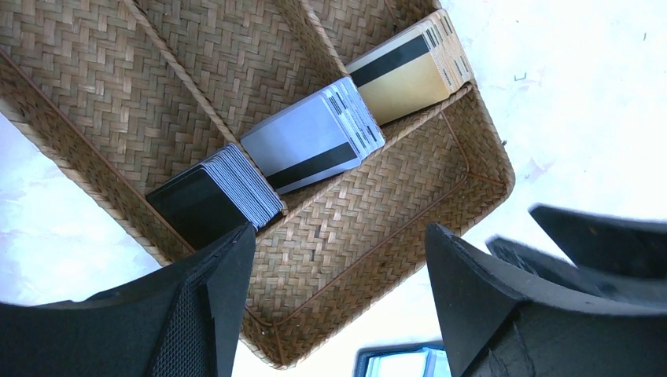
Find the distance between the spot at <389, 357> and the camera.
36.8 centimeters
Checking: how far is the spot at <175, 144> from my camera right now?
26.0 centimeters
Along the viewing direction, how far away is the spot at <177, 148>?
26.1 centimeters
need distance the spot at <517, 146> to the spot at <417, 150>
12.2 centimeters
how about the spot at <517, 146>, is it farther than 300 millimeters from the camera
yes
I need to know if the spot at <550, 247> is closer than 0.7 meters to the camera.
yes
